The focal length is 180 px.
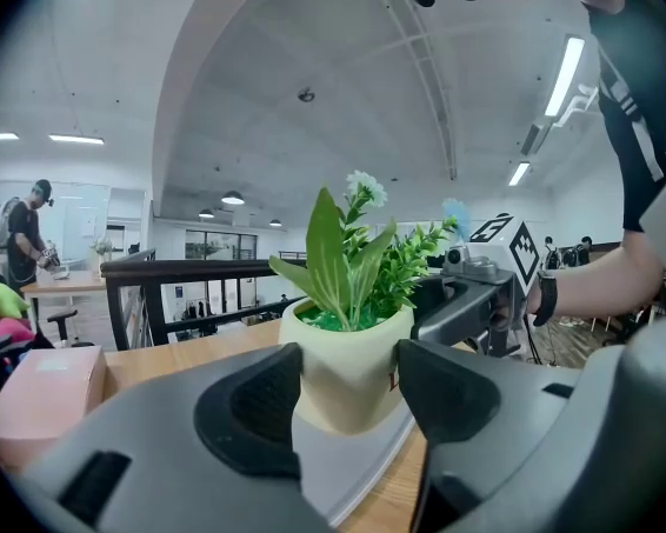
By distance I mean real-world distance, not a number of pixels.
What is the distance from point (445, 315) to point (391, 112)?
3.711 metres

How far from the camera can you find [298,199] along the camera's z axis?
6883 mm

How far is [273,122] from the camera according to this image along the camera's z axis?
2.830 metres

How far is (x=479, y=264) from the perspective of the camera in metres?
0.147

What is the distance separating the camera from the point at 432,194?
16.358ft

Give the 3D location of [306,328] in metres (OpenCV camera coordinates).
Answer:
(-0.015, 0.034, 0.095)

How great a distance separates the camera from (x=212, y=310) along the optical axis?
696.9cm

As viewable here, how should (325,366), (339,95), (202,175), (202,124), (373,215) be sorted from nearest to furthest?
(325,366) < (339,95) < (202,124) < (202,175) < (373,215)

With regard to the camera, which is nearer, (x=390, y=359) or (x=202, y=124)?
(x=390, y=359)

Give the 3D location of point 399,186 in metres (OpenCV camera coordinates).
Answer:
(2.246, -2.731, 5.451)

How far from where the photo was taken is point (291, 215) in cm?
709.4

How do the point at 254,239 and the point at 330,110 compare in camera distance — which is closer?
the point at 330,110

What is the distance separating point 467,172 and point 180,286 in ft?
35.149

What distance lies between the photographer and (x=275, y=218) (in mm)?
7028

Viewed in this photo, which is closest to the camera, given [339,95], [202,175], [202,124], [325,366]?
[325,366]

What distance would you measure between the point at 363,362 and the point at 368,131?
4.147 meters

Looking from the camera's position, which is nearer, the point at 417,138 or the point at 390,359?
the point at 390,359

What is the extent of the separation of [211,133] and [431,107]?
4.256 metres

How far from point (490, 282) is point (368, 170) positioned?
18.058ft

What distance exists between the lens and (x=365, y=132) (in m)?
3.093

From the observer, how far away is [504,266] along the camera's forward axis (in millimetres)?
129

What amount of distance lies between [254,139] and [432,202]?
541.2cm

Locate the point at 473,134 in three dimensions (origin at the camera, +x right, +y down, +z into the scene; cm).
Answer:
(276.0, -261.3, 237.2)
